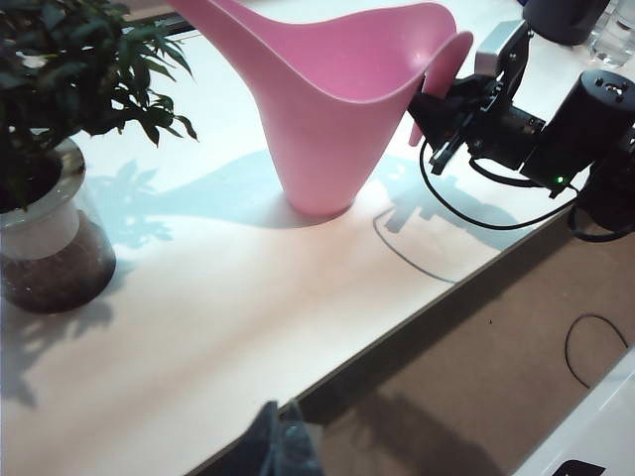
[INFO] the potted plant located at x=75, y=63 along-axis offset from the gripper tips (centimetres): 16.9
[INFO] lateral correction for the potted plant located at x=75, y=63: left
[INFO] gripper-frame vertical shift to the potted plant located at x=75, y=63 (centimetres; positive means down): -4.7
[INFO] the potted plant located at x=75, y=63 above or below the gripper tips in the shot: above
